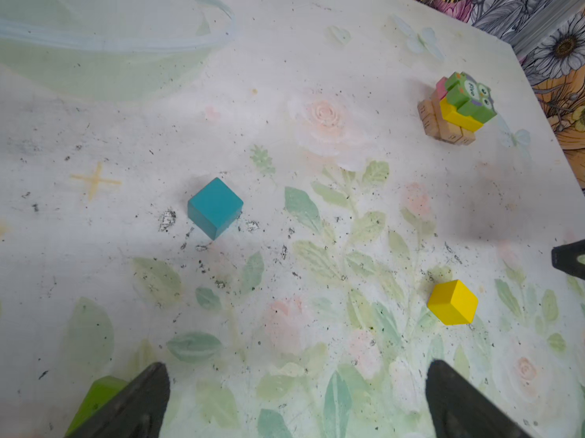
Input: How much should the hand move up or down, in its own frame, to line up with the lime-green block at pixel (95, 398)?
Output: Shift 2.2 inches down.
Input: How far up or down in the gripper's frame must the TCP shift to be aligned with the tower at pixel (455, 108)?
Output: It's 2.4 inches up in the gripper's frame.
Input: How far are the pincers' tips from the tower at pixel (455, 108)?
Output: Around 15.6 inches, I'd say.
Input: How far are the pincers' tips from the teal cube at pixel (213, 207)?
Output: Around 5.6 inches, I'd say.
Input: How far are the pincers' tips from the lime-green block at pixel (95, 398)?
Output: Around 5.0 inches, I'd say.
